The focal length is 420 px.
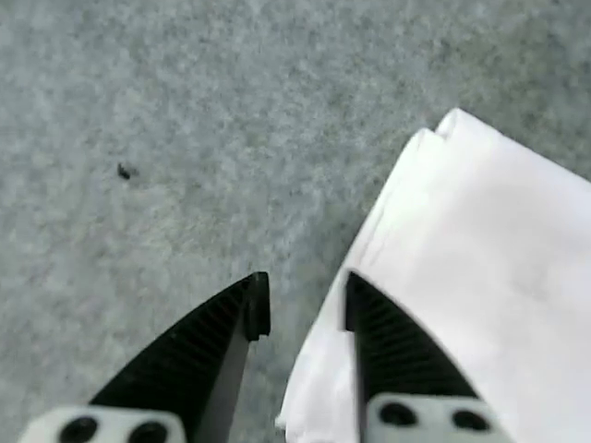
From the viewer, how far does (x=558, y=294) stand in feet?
0.564

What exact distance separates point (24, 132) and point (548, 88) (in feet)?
0.596

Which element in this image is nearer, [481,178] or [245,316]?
[245,316]

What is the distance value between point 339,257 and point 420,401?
87 millimetres

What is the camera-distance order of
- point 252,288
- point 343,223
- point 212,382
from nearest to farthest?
point 212,382 < point 252,288 < point 343,223

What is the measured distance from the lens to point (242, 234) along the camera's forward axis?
0.160 meters

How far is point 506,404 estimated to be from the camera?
0.186 m

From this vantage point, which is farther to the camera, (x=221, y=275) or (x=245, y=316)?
(x=221, y=275)

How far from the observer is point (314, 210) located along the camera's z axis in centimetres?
15.7

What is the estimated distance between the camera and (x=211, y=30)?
0.450ft

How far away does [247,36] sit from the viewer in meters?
0.138

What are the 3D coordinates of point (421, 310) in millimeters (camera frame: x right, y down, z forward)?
(55, 38, 168)

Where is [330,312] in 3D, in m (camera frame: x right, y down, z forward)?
(0.018, 0.039, 0.170)

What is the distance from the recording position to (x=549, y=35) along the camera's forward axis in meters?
0.140

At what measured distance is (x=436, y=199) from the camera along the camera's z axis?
155 mm

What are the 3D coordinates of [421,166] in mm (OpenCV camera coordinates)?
(49, -18, 151)

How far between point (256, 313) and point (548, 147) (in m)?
0.121

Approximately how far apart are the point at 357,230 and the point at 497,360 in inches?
3.41

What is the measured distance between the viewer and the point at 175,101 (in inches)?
5.66

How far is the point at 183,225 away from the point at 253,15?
77 millimetres

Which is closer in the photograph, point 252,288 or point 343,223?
point 252,288

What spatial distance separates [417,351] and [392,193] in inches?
2.79

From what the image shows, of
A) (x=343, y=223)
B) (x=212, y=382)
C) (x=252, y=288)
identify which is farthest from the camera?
(x=343, y=223)
